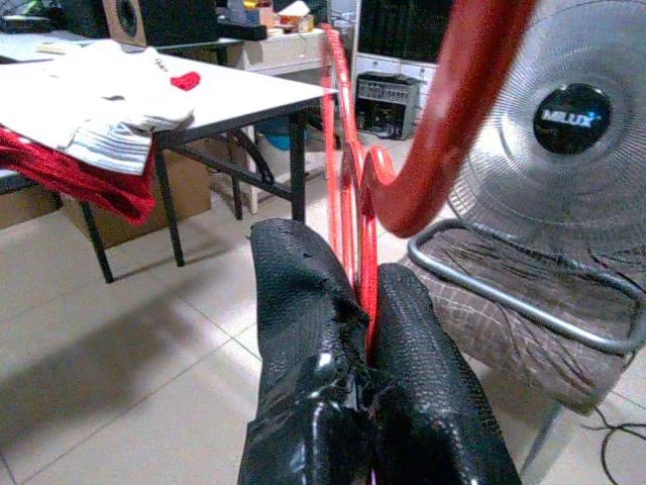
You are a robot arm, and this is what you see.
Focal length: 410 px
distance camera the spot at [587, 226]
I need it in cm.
66.3
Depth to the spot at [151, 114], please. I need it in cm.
51.0
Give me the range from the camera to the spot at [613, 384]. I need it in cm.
58.7
